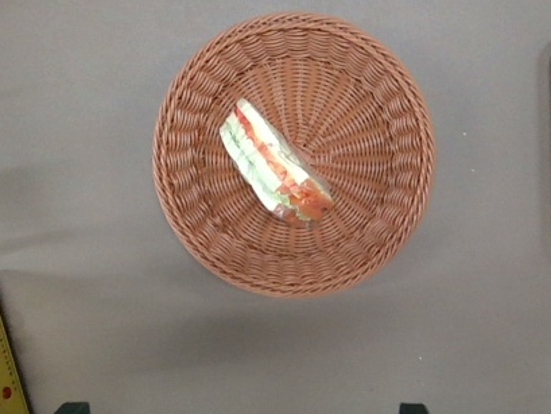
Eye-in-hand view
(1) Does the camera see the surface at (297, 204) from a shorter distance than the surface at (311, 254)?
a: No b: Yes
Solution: b: Yes
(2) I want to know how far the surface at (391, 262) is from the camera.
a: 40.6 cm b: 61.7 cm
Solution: b: 61.7 cm
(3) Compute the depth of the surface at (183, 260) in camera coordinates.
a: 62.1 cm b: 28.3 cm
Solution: a: 62.1 cm
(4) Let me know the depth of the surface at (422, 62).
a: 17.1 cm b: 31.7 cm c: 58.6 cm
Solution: c: 58.6 cm
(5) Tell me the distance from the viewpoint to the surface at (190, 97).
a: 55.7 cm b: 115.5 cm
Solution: a: 55.7 cm
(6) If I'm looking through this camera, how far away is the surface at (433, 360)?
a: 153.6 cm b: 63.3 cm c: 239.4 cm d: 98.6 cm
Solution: b: 63.3 cm
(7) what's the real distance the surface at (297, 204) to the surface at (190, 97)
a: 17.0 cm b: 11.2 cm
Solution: a: 17.0 cm
